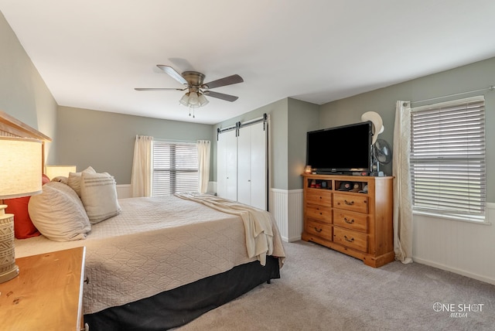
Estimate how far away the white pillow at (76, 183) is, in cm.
193.1
